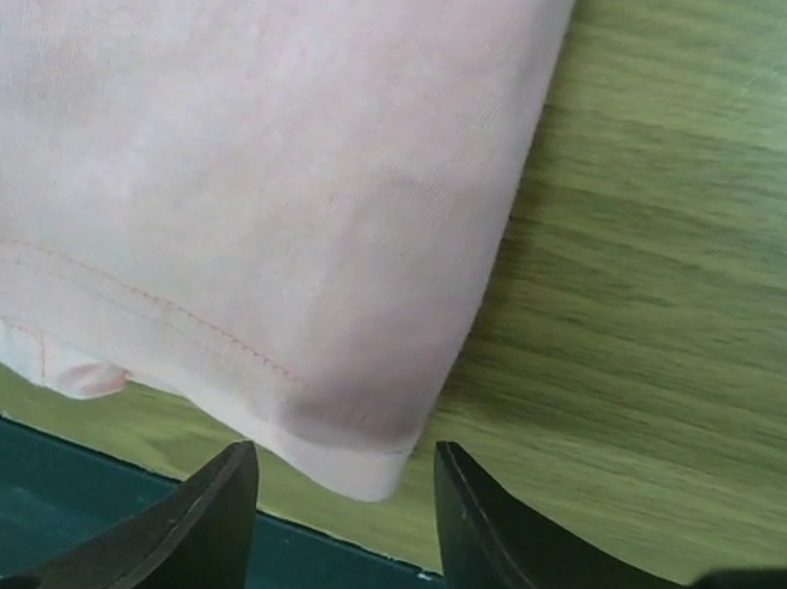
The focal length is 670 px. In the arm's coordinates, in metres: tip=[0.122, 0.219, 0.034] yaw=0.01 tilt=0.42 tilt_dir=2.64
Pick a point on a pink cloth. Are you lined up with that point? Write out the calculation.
Pink cloth: pixel (212, 178)
Going straight down, the gripper lands at: (355, 434)
Error right in the picture ≈ -0.030 m
Error up in the picture ≈ 0.056 m
Picture right, in the arm's axes = (cos(yaw), sin(yaw)) = (cos(0.01), sin(0.01)) = (1.000, 0.010)
Picture up, in the arm's axes = (-sin(yaw), cos(yaw)) = (-0.010, 1.000)
Move = error right * picture right + error up * picture up = -0.030 * (1.000, 0.010) + 0.056 * (-0.010, 1.000) = (-0.031, 0.056) m
New position = tip + move = (0.122, 0.219) + (-0.031, 0.056) = (0.091, 0.275) m
Distance to move = sqrt((-0.031)^2 + 0.056^2) = 0.064 m
Lined up (within 0.02 m)? 0.064 >= 0.02, so no
